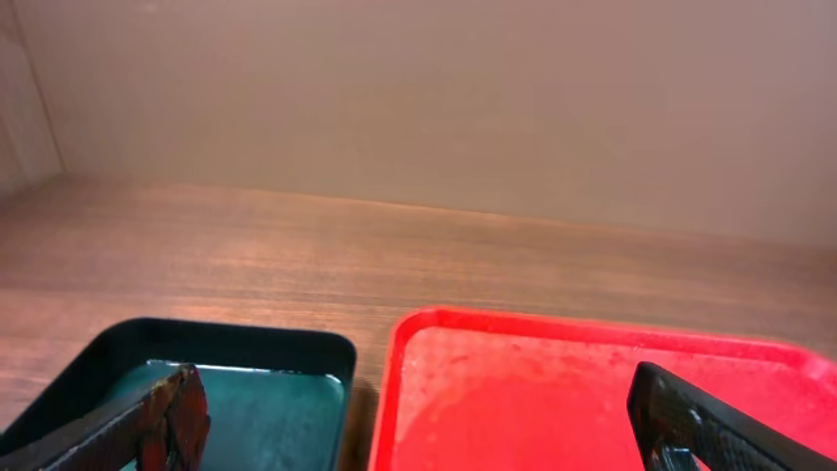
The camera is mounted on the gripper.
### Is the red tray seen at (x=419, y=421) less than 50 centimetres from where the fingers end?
Yes.

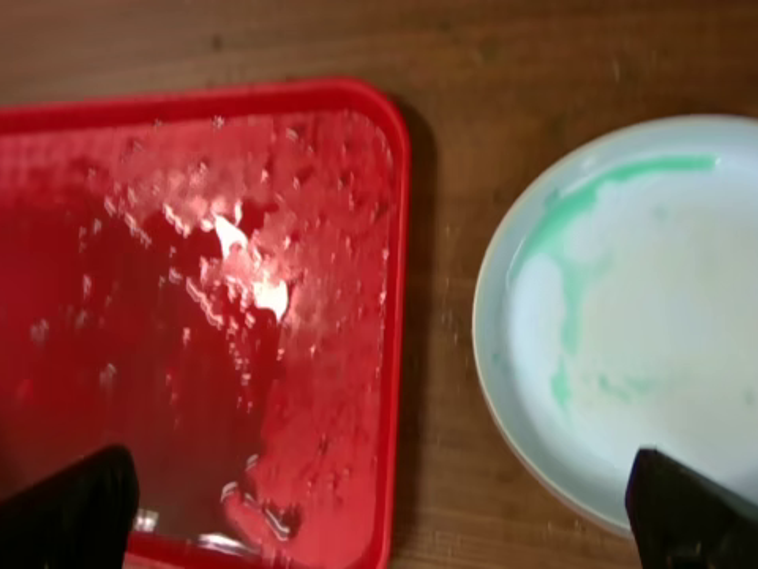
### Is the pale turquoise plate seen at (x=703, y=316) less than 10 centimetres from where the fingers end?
No.

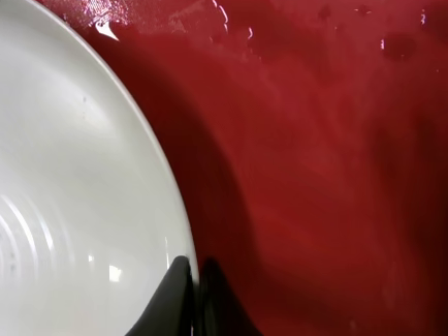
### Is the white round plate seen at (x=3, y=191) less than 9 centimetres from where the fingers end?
Yes.

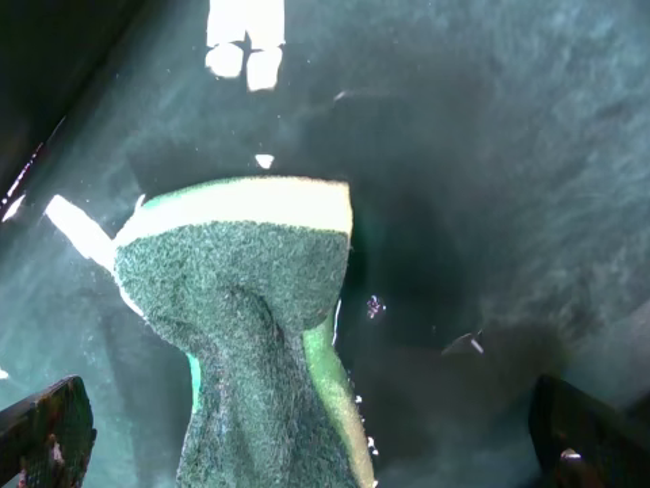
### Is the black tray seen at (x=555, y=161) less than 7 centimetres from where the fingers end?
No.

